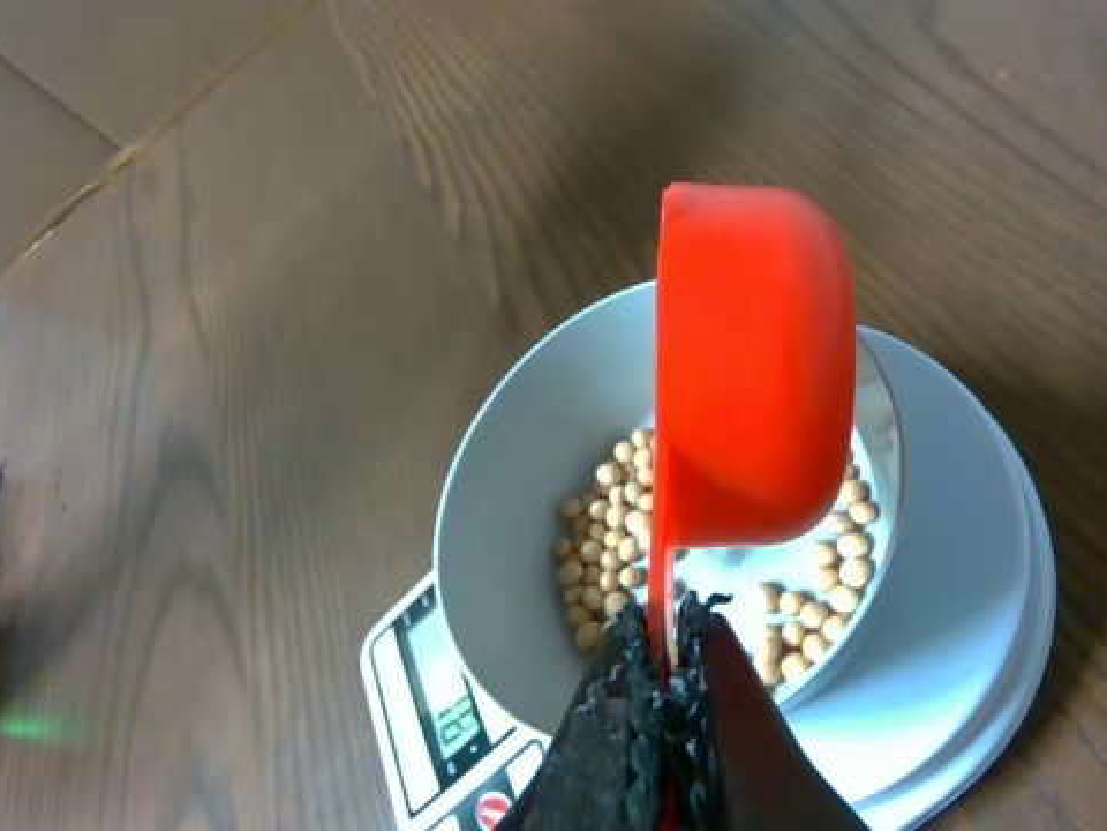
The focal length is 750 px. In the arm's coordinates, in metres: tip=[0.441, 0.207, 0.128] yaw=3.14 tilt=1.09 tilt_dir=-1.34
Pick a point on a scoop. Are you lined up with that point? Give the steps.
Scoop: pixel (757, 333)
Where the gripper would land if lowered straight down: (820, 798)
Error right in the image ≈ 0.022 m (as if seen from straight overhead; perspective puts the point's pixel left of the landing spot)
Error up in the image ≈ 0.044 m
Image right, in the arm's axes = (cos(yaw), sin(yaw)) = (cos(3.14), sin(3.14)) = (-1.000, 0.002)
Image up, in the arm's axes = (-sin(yaw), cos(yaw)) = (-0.002, -1.000)
Move = error right × image right + error up × image up = 0.022 × (-1.000, 0.002) + 0.044 × (-0.002, -1.000) = (-0.022, -0.044) m
Goal = tip + move = (0.441, 0.207) + (-0.022, -0.044) = (0.419, 0.163) m
Length of the move = √((-0.022)² + (-0.044)²) = 0.049 m
Lined up (within 0.02 m)? 0.049 ≥ 0.02, so no
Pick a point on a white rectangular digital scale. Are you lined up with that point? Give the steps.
White rectangular digital scale: pixel (460, 753)
Where the gripper would land if lowered straight down: (820, 798)
Error right in the image ≈ -0.118 m
Error up in the image ≈ 0.022 m
Image right, in the arm's axes = (cos(yaw), sin(yaw)) = (cos(3.14), sin(3.14)) = (-1.000, 0.002)
Image up, in the arm's axes = (-sin(yaw), cos(yaw)) = (-0.002, -1.000)
Move = error right × image right + error up × image up = -0.118 × (-1.000, 0.002) + 0.022 × (-0.002, -1.000) = (0.118, -0.022) m
Goal = tip + move = (0.441, 0.207) + (0.118, -0.022) = (0.559, 0.185) m
Length of the move = √(0.118² + (-0.022)²) = 0.120 m
Lined up (within 0.02 m)? 0.120 ≥ 0.02, so no
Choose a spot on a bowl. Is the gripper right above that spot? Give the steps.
Bowl: pixel (568, 402)
Where the gripper would land if lowered straight down: (820, 798)
Error right in the image ≈ -0.054 m
Error up in the image ≈ 0.103 m
Image right, in the arm's axes = (cos(yaw), sin(yaw)) = (cos(3.14), sin(3.14)) = (-1.000, 0.002)
Image up, in the arm's axes = (-sin(yaw), cos(yaw)) = (-0.002, -1.000)
Move = error right × image right + error up × image up = -0.054 × (-1.000, 0.002) + 0.103 × (-0.002, -1.000) = (0.054, -0.103) m
Goal = tip + move = (0.441, 0.207) + (0.054, -0.103) = (0.495, 0.104) m
Length of the move = √(0.054² + (-0.103)²) = 0.116 m
Lined up (within 0.02 m)? 0.116 ≥ 0.02, so no
